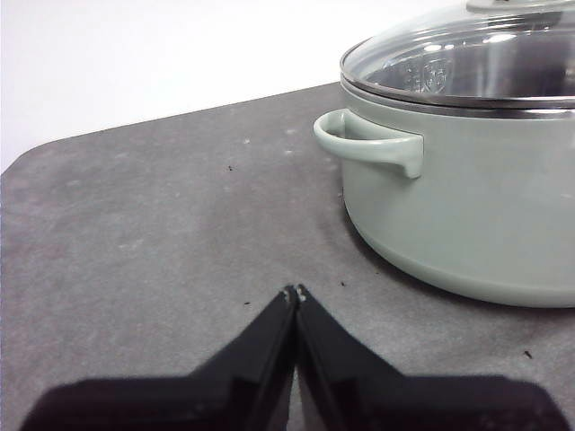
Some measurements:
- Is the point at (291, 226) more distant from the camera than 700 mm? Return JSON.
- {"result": false}
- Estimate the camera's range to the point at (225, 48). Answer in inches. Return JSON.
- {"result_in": 27.9}
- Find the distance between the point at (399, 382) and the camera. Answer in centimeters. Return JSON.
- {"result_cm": 5.6}
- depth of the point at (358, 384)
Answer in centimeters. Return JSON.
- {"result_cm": 5.6}
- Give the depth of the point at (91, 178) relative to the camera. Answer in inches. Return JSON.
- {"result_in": 21.9}
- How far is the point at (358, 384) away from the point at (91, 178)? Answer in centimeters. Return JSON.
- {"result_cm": 58.0}
